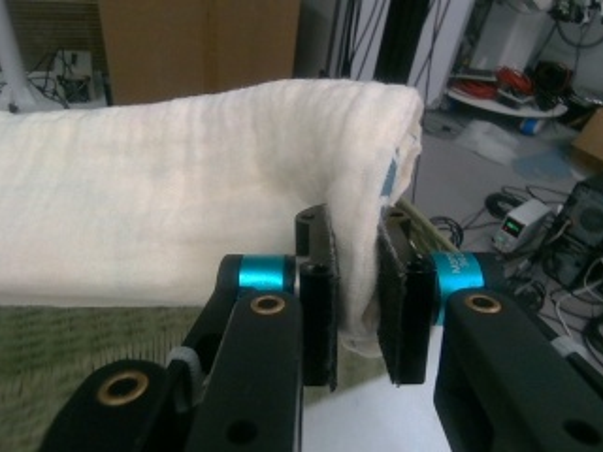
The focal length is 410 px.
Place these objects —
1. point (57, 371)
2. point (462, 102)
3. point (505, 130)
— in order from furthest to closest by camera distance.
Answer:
1. point (462, 102)
2. point (505, 130)
3. point (57, 371)

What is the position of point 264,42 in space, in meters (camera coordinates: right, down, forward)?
(-0.161, -0.806, 1.792)

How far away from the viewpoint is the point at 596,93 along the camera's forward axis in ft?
8.849

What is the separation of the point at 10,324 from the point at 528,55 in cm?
324.1

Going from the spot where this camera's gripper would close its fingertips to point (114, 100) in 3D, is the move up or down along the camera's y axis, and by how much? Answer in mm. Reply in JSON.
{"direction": "up", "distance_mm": 522}

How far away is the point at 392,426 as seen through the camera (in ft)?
1.002

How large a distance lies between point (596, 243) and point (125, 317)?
1.464m

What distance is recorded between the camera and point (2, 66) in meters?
1.611

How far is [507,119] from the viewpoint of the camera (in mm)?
2664

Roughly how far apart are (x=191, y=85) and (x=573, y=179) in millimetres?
1983

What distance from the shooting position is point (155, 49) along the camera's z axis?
5.365 feet

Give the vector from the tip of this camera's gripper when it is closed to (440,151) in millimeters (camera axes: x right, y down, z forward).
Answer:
(738, -409, 2090)

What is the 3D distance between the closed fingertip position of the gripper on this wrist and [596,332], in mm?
1518

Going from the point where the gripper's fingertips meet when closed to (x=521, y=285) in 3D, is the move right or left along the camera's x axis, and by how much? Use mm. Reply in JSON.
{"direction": "right", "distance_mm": 726}

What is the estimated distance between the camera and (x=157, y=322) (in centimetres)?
33.7

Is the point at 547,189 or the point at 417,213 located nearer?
the point at 417,213

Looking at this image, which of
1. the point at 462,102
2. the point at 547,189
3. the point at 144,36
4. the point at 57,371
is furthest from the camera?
the point at 462,102

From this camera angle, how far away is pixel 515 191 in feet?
6.437

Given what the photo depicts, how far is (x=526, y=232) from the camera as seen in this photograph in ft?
4.816

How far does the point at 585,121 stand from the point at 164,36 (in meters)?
2.552

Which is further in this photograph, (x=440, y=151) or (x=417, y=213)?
(x=440, y=151)

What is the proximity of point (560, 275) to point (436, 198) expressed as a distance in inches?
23.48

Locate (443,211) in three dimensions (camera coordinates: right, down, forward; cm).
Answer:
(61.8, -6.2, 177.2)

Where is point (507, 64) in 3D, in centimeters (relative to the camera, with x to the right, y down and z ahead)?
(138.4, -108.2, 271.3)

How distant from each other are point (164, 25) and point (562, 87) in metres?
2.500

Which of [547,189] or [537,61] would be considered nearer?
[547,189]

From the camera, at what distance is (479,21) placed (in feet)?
8.693
